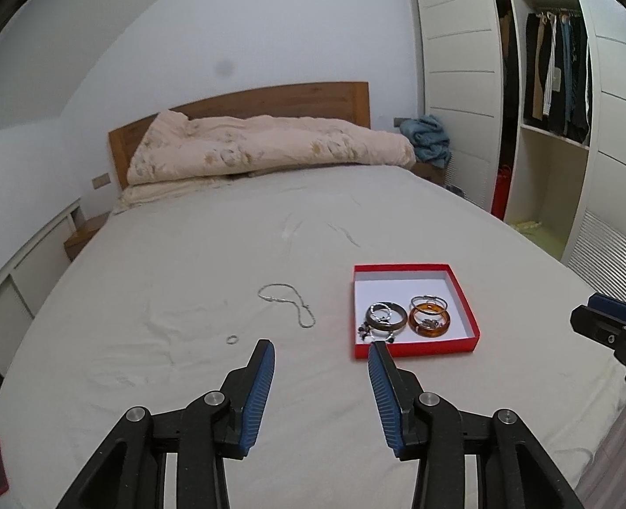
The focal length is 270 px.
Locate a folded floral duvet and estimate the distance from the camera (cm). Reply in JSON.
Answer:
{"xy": [267, 147], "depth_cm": 125.9}

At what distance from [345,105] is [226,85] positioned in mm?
782

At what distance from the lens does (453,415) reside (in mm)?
60

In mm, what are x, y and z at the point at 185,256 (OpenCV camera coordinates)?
(-354, 2, 689)

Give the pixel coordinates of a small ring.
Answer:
(232,340)

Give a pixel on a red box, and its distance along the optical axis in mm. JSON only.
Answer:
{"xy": [415, 350], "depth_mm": 365}

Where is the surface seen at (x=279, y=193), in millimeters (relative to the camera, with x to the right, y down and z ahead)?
(-136, -248, 1065)

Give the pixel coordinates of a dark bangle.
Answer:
(396, 325)

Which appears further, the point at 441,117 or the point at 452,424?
the point at 441,117

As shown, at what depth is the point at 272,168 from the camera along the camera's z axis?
1.338 m

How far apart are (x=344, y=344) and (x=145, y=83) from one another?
1.871 metres

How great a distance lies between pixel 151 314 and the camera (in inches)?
19.39

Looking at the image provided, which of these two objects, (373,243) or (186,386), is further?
(373,243)

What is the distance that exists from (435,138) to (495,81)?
1.984ft

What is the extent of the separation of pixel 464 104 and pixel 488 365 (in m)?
1.614

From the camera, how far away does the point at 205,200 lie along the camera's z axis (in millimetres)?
1113

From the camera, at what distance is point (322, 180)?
117.8 centimetres

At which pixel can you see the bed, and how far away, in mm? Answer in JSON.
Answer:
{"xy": [286, 403], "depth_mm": 324}

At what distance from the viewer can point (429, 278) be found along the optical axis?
0.517 m

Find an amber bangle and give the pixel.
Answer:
(443,327)

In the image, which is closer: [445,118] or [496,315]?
[496,315]

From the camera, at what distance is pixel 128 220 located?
1057 millimetres

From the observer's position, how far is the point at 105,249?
82.5cm
